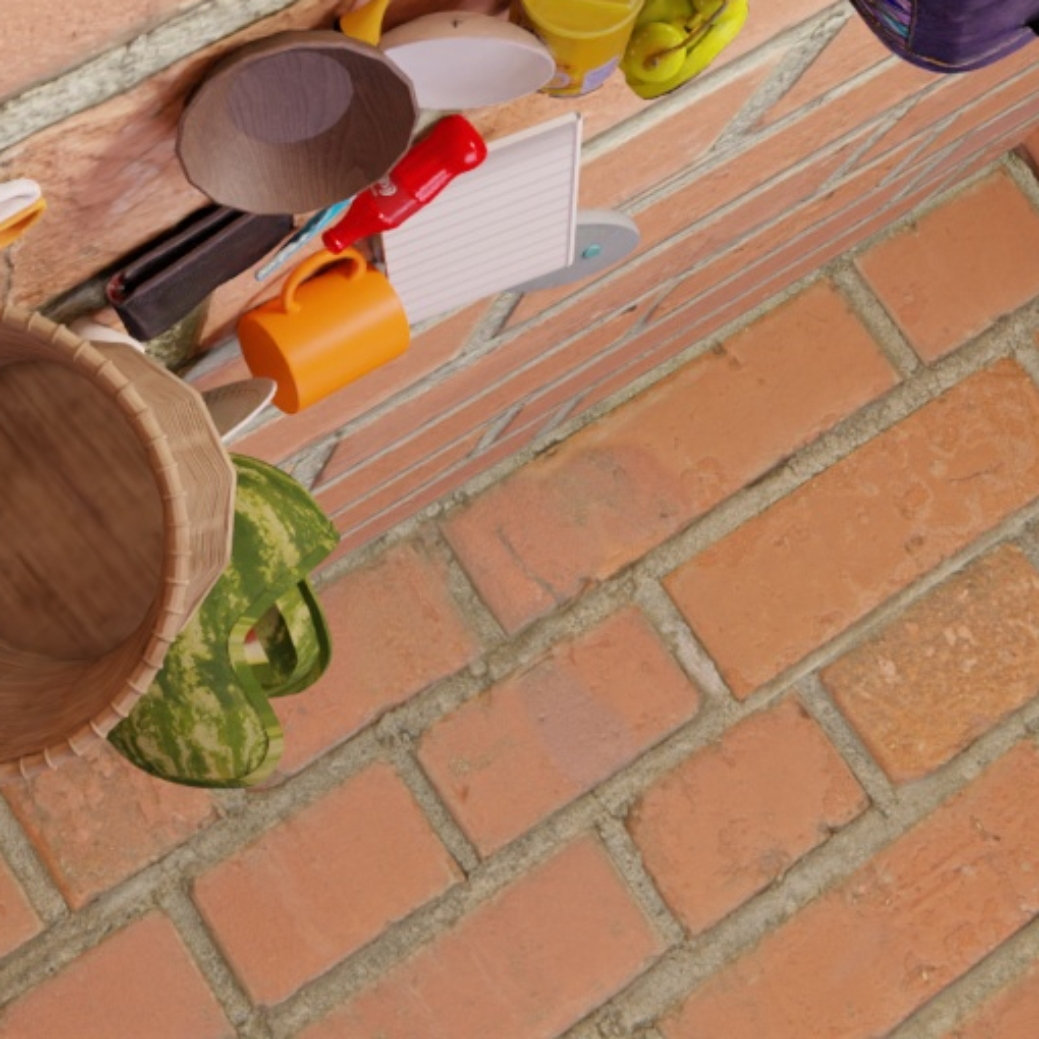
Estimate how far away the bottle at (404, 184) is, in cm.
117.2
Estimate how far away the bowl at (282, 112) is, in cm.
88.7
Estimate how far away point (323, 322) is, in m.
1.260
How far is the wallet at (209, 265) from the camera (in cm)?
107.2
